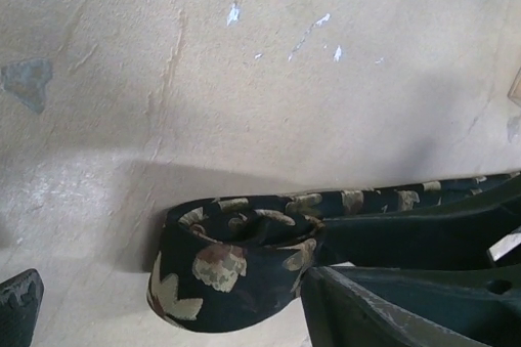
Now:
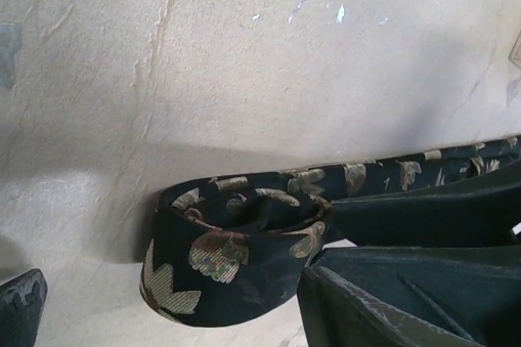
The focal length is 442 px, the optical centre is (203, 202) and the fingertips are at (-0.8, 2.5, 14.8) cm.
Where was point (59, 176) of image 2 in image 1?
[77, 190]
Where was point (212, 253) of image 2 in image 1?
[213, 264]
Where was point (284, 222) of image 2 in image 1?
[279, 239]
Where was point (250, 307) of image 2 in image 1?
[247, 315]
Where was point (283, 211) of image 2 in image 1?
[279, 229]
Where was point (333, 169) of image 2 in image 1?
[330, 194]
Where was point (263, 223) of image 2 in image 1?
[261, 240]
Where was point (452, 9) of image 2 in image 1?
[448, 51]
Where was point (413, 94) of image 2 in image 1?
[410, 127]
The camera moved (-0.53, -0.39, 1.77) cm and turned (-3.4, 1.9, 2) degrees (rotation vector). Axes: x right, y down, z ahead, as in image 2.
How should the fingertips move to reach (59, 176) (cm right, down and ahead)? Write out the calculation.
Match in image 1: (77, 190)
Lens distortion: small
Corrected for the turn = (77, 190) rotated by (3.4, -1.9, -2) degrees = (60, 168)
Disparity in y = 168 - 176 = -8 px, too small to triangulate
Depth by eye ≈ 14.7 cm
Right of the camera = (x - centre x) * depth / focal length = (59 - 203) * 14.7 / 442 = -4.8 cm
Down from the camera = (y - centre y) * depth / focal length = (176 - 202) * 14.7 / 442 = -0.9 cm
From the fingertips = (right, down, depth) - fingertips = (-4.8, -0.9, 14.7) - (-0.8, 2.5, 14.8) = (-4.0, -3.4, -0.1) cm
Between the fingers? no
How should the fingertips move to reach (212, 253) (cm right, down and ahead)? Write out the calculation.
Match in image 1: (213, 264)
Lens distortion: small
Corrected for the turn = (213, 264) rotated by (3.4, -1.9, -2) degrees = (200, 237)
Disparity in y = 237 - 253 = -16 px
Pixels from centre = 237 - 202 = 35 px
Depth = (focal length * move down - pixels from centre * move ahead) / disparity = (442 * (-0.39) - 35 * 1.77) / (-16) = (-172.38 - 61.95) / (-16) = -234.33 / (-16) = 14.6 cm
Right of the camera = (x - centre x) * depth / focal length = (212 - 203) * 14.6 / 442 = 0.3 cm
Down from the camera = (y - centre y) * depth / focal length = (253 - 202) * 14.6 / 442 = 1.7 cm
From the fingertips = (right, down, depth) - fingertips = (0.3, 1.7, 14.6) - (-0.8, 2.5, 14.8) = (1.1, -0.8, -0.2) cm
Between the fingers? yes
